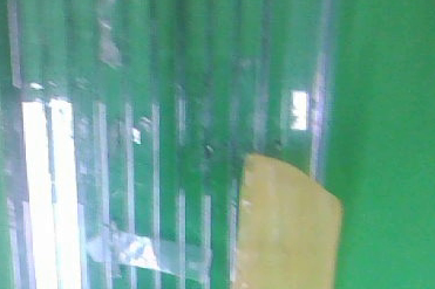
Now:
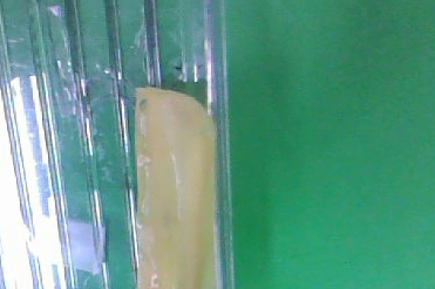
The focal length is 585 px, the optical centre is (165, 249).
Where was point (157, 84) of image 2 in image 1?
[261, 152]
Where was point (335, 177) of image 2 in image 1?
[385, 222]
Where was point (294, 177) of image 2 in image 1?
[355, 221]
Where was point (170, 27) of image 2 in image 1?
[274, 113]
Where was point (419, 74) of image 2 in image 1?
out of view
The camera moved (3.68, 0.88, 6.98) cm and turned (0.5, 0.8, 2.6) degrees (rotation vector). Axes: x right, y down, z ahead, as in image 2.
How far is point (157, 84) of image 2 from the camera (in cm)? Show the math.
In image 1: (261, 152)
Lens distortion: small
Corrected for the turn = (261, 152) rotated by (-0.5, -0.8, -2.6) degrees = (248, 153)
Disparity in x = 248 − 157 = 91 px
Pixels from centre = 248 − 165 = 83 px
Depth = (focal length × move right − pixels from centre × move ahead) / disparity = (585 × 3.68 − 83 × 6.98) / 91 = (2152.8 − 579.34) / 91 = 1573.46 / 91 = 17.3 cm
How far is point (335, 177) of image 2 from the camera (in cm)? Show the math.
In image 1: (385, 222)
Lens distortion: small
Corrected for the turn = (385, 222) rotated by (-0.5, -0.8, -2.6) degrees = (374, 218)
Disparity in y = 218 − 177 = 41 px
Pixels from centre = 218 − 249 = -31 px
Depth = (focal length × move down − pixels from centre × move ahead) / disparity = (585 × 0.88 − (-31) × 6.98) / 41 = (514.8 − (-216.38)) / 41 = 731.18 / 41 = 17.8 cm
